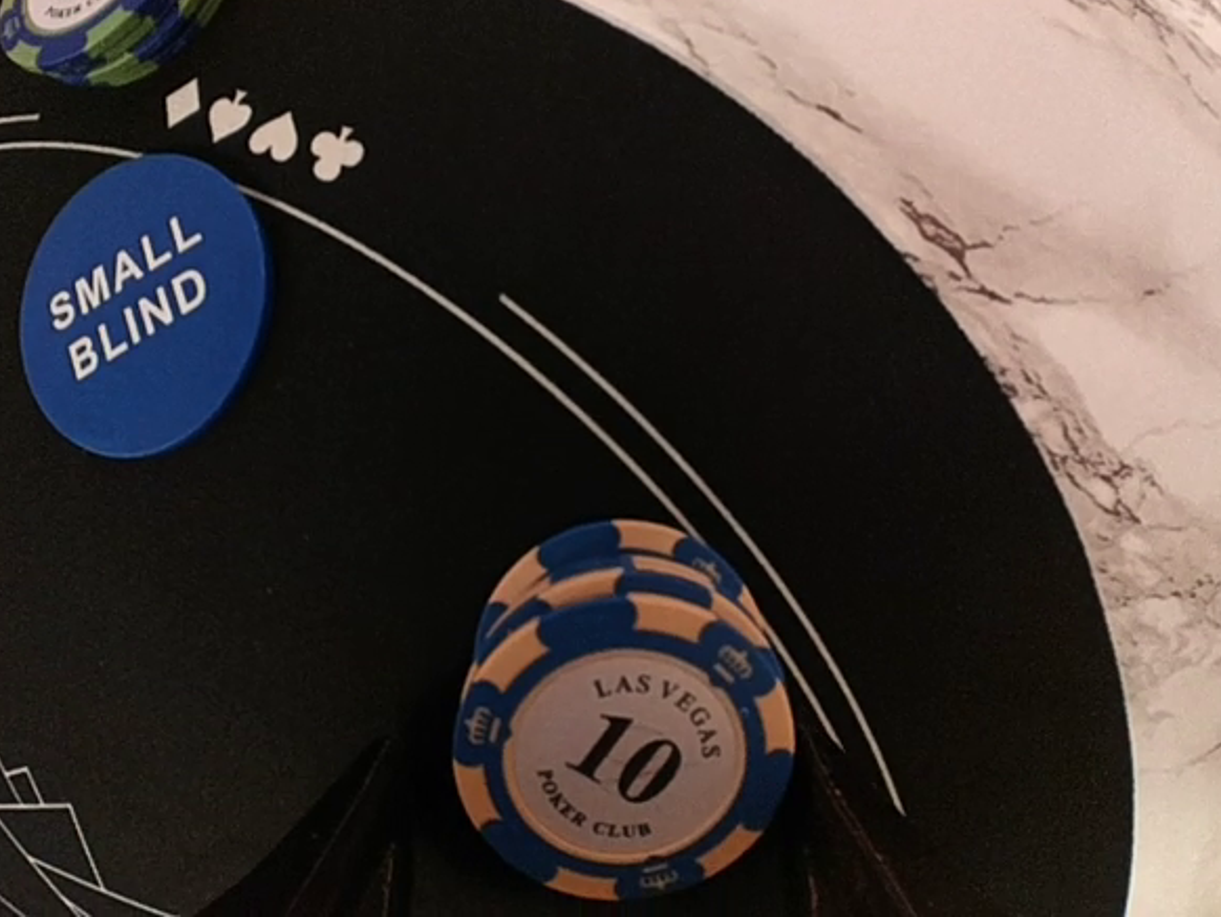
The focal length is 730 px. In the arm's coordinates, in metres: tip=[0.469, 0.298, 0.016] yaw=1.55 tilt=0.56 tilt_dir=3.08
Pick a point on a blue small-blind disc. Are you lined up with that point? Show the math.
Blue small-blind disc: at (143, 303)
Going straight down, the gripper lands at: (599, 776)
Error right in the image: about -0.069 m
Error up in the image: about 0.069 m
Image right, in the arm's axes = (cos(yaw), sin(yaw)) = (cos(1.55), sin(1.55)) = (0.021, 1.000)
Image up, in the arm's axes = (-sin(yaw), cos(yaw)) = (-1.000, 0.021)
Move = error right * image right + error up * image up = -0.069 * (0.021, 1.000) + 0.069 * (-1.000, 0.021) = (-0.070, -0.068) m
New position = tip + move = (0.469, 0.298) + (-0.070, -0.068) = (0.399, 0.230) m
Length of the move = sqrt((-0.070)^2 + (-0.068)^2) = 0.098 m
Lined up (within 0.02 m)? 0.098 >= 0.02, so no
